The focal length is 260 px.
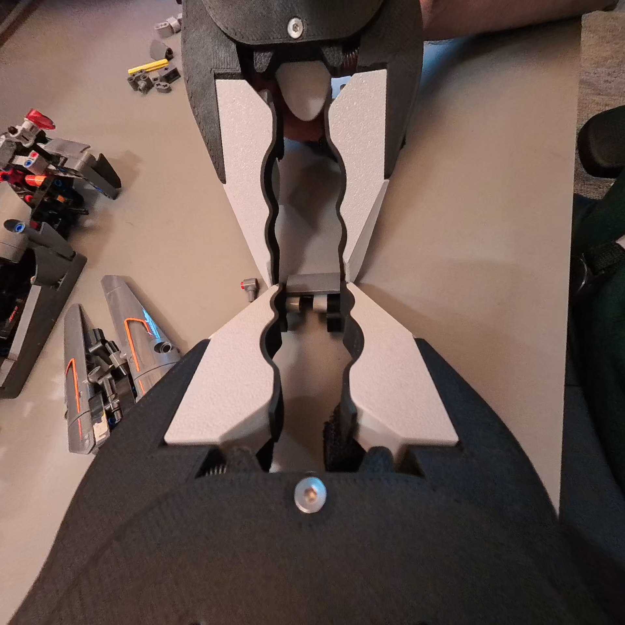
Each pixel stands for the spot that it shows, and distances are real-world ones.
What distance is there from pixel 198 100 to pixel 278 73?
0.133 ft

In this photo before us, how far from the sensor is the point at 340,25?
0.325ft

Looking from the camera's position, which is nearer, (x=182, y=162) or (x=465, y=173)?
(x=465, y=173)

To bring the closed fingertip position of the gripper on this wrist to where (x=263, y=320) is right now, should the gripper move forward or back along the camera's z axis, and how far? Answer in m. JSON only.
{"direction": "back", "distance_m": 0.049}

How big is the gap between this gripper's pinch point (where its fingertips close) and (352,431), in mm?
93

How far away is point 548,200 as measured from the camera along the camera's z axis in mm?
170

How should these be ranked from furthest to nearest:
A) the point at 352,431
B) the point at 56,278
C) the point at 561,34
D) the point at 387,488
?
the point at 561,34 → the point at 56,278 → the point at 352,431 → the point at 387,488

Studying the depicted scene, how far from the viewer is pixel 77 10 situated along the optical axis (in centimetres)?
30.6

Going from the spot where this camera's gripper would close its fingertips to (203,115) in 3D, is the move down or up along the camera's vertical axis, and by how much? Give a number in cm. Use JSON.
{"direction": "up", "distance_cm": 7.4}

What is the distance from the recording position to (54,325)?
0.181 meters

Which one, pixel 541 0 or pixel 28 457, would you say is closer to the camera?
pixel 28 457

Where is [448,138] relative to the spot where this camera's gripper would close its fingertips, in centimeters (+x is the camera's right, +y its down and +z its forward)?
(10.0, -11.3, 4.2)

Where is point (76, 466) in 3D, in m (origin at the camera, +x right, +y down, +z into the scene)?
(-0.135, 0.088, 0.150)

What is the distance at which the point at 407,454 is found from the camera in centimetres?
6.1

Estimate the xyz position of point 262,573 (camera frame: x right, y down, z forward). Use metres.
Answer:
(-0.008, 0.040, 0.040)

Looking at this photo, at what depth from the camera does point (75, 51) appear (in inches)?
11.04

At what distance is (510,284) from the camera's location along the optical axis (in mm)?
156

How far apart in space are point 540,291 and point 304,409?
15.3 cm

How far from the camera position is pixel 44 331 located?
6.92 inches

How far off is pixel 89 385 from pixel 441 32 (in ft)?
1.128

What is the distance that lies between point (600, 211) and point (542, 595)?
0.240 metres

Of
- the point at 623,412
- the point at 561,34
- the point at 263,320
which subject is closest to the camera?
the point at 263,320

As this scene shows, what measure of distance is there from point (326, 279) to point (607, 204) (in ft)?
0.642

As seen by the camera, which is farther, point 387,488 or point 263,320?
point 263,320

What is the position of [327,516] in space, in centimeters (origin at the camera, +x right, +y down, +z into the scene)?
(0.3, 3.6, 4.6)

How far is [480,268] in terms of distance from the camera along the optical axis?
0.161 metres

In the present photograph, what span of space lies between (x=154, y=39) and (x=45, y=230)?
0.829ft
